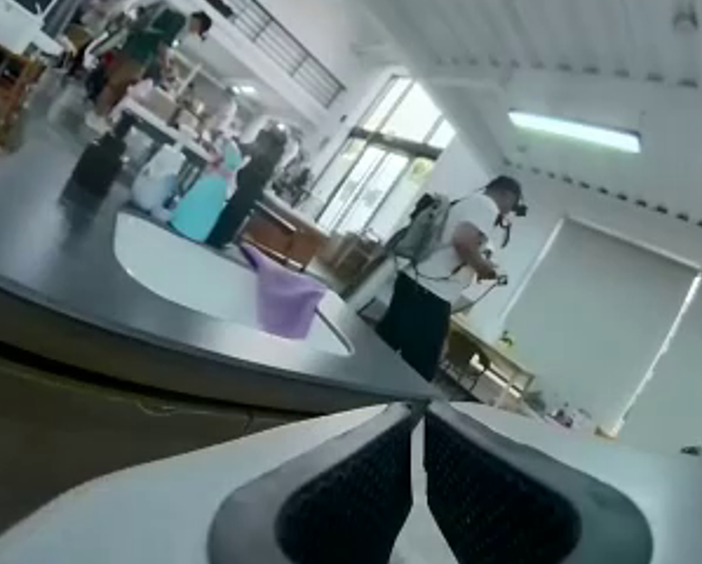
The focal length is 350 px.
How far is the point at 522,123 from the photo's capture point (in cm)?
265.0

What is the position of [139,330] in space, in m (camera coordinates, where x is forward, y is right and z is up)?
(0.340, -0.210, -0.052)

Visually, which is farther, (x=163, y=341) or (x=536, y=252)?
(x=536, y=252)

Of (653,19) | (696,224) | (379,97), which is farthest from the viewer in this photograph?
(379,97)

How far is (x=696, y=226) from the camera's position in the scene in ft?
8.80

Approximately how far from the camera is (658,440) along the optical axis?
265.4cm

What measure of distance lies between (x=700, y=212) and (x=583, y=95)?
6.003ft

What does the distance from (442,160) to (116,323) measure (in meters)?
4.68

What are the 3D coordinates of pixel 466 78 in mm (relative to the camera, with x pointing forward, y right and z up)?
(2877, 1053, 1910)

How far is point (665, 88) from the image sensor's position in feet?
5.17

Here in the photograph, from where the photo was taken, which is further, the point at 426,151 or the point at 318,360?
the point at 426,151

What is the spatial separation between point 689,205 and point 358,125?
4.52 m

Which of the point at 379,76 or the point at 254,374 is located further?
the point at 379,76

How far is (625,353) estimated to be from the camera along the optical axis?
3064mm

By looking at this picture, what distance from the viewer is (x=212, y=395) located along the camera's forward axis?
42.1cm

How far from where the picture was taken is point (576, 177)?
3585 mm

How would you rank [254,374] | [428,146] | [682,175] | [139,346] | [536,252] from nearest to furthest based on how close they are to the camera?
1. [139,346]
2. [254,374]
3. [682,175]
4. [536,252]
5. [428,146]

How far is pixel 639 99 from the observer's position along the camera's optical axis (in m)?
1.75

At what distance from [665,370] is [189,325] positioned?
4158 mm

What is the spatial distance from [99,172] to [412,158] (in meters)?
4.62

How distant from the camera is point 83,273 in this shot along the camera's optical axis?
0.34 m

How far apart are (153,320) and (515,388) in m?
3.73

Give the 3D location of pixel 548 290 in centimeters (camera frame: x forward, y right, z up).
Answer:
(377.9, 228.6, -14.7)
